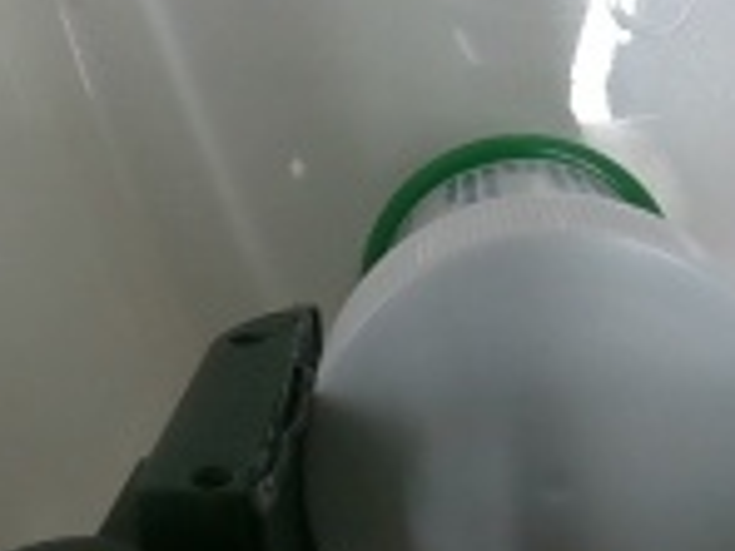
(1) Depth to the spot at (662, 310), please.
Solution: About 0.083m
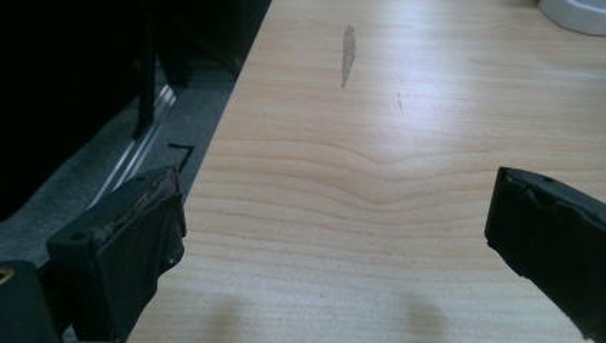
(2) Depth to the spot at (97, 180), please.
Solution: About 1.090m
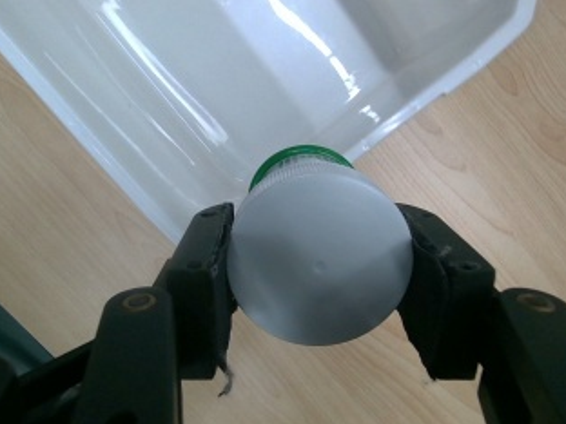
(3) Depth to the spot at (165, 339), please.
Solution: About 0.060m
